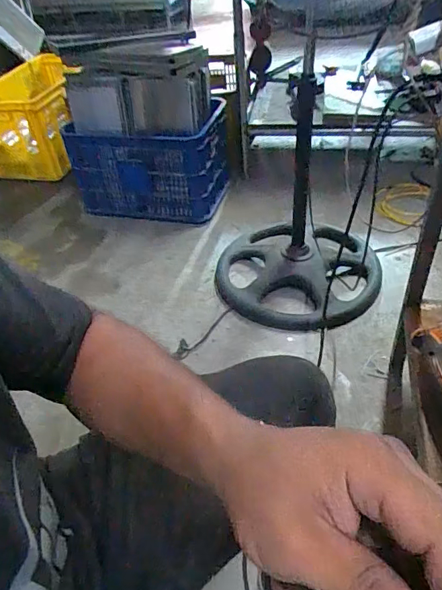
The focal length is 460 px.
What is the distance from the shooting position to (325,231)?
1477 millimetres

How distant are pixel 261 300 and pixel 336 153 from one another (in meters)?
0.956

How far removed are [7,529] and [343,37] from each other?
92.39 inches

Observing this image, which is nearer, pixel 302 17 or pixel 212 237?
pixel 212 237

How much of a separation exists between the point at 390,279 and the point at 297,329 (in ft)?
1.182

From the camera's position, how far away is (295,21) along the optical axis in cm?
182.4

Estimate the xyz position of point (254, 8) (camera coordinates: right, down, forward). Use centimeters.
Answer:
(12.5, -107.5, 171.5)

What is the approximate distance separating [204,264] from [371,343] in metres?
0.542

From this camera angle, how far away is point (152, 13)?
2.477m

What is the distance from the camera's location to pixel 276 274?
1.332 m

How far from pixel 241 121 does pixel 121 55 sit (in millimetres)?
498

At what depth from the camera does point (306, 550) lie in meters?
0.182

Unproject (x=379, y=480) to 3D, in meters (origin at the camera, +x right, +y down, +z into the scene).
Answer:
(0.061, 0.071, 0.175)

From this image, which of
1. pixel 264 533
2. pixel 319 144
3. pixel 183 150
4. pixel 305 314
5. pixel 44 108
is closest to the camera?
pixel 264 533

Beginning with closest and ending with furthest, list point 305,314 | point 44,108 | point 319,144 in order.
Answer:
point 305,314, point 44,108, point 319,144

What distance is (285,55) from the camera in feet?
6.578

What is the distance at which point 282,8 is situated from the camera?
169.0 centimetres

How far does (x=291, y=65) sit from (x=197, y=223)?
2.686 ft

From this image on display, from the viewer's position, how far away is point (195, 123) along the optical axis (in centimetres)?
151.5

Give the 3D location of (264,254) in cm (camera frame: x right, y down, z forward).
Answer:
(12.9, -12.1, 136.2)

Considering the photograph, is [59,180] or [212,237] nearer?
[212,237]

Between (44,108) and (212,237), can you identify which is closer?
(212,237)

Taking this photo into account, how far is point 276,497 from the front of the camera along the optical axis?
0.192 metres
